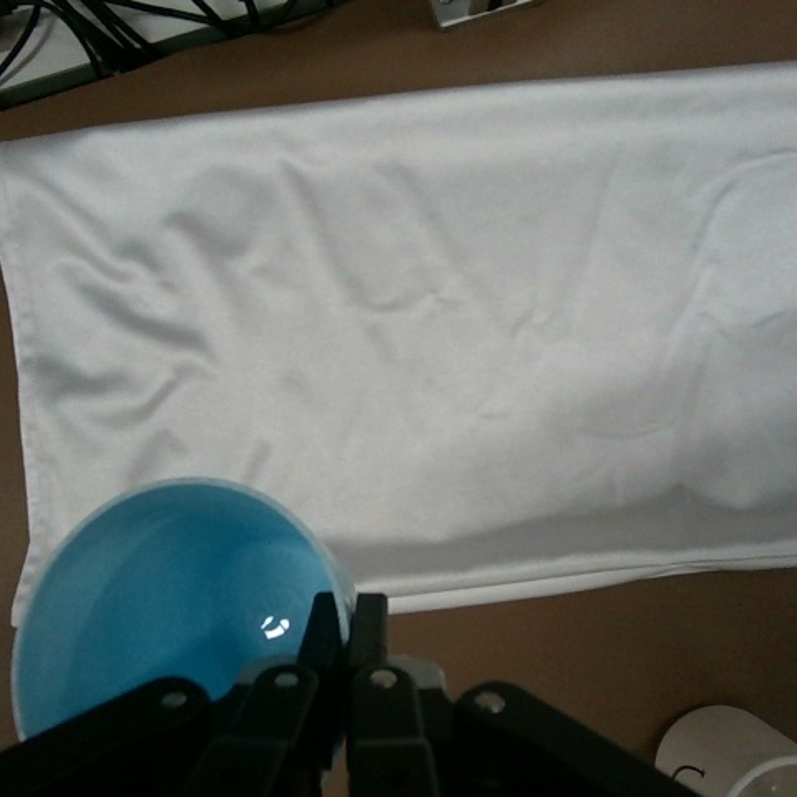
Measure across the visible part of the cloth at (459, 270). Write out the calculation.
True size ≈ 34.8 cm
Edge pixels: (446, 92), (484, 600)
Apparent size = √((484 − 446)² + (600 − 92)²) = 509 px
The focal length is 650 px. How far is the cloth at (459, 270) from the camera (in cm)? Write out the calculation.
Depth = focal length × true size ÷ apparent size = 650 × 34.8 ÷ 509 = 44.4 cm
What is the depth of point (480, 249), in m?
0.443
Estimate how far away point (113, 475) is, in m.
0.423
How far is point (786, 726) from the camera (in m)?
0.425
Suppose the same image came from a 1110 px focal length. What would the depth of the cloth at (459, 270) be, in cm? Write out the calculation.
Depth = focal length × true size ÷ apparent size = 1110 × 34.8 ÷ 509 = 75.9 cm
